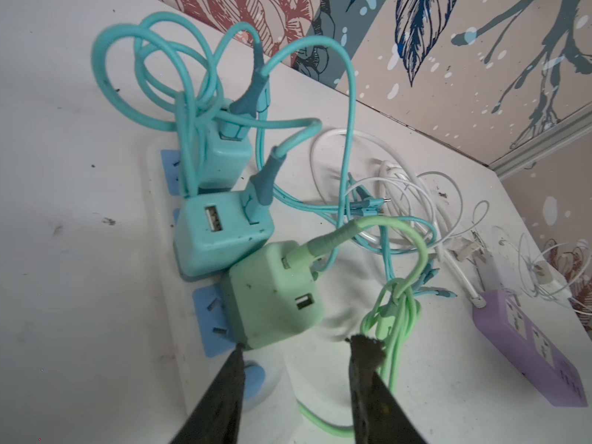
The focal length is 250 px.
**What distance separates the green charger at pixel x=272, y=296 from the point at x=483, y=20?
[1] 300 mm
[2] 526 mm**
2

**Guess how far the power strip at pixel x=206, y=326 is from the lens.
[1] 190 mm
[2] 135 mm**
2

**Under 60 mm from the camera, the green charger at pixel x=272, y=296?
[1] Yes
[2] No**
2

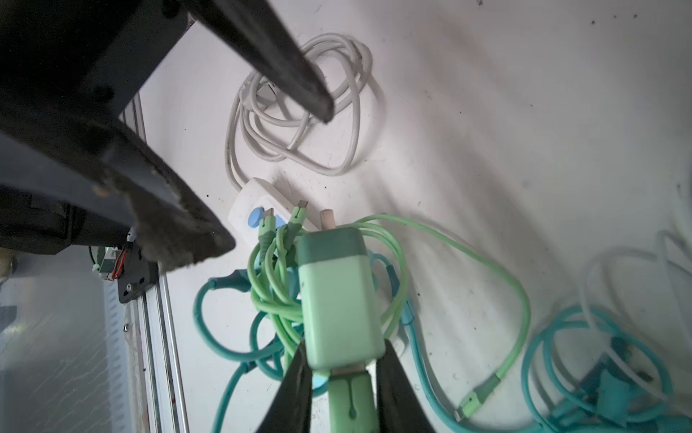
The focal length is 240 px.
**What distance separates the point at x=280, y=346 from the light green plug at pixel x=337, y=292?
[1] 114 mm
[2] 62 mm
[3] 18 mm
[4] 33 mm**
2

**Guess how far the light green plug at pixel x=337, y=292 is from the lens.
[1] 58 mm
[2] 84 mm
[3] 39 mm**
2

**Under 160 mm from the camera, the point at x=287, y=315?
[1] Yes
[2] No**
1

